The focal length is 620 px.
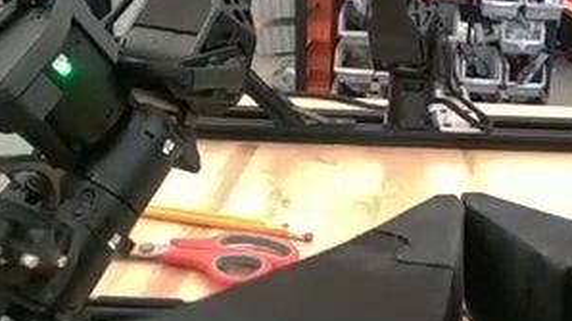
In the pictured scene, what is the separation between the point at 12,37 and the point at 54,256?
0.354ft

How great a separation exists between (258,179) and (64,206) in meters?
0.31

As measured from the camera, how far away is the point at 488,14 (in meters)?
2.07

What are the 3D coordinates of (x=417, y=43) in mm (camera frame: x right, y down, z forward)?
(145, -129, 666)

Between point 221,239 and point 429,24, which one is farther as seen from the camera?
point 429,24

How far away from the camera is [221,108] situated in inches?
15.99

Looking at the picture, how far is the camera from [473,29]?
7.058 feet

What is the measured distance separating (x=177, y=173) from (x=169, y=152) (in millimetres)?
281

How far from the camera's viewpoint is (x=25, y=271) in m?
0.32

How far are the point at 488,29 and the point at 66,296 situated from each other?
2.04 metres

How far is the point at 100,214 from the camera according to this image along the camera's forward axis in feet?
1.16

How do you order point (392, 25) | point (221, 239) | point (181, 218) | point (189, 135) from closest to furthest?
point (189, 135), point (221, 239), point (181, 218), point (392, 25)

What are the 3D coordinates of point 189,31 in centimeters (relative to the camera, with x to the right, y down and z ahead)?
(-5.7, -7.8, 38.7)

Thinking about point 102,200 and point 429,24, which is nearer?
point 102,200

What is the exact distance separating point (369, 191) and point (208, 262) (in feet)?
0.63

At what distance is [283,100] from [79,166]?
38.9 cm

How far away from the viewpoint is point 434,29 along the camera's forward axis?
676 millimetres

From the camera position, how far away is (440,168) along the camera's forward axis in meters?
0.65

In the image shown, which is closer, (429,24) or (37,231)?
(37,231)

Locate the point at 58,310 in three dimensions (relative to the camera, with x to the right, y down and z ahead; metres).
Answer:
(-0.113, 0.075, 0.349)

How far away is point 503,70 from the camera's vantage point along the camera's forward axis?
2.15 m

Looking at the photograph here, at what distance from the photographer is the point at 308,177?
2.113 feet

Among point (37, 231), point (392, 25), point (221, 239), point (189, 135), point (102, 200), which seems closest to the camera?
point (37, 231)
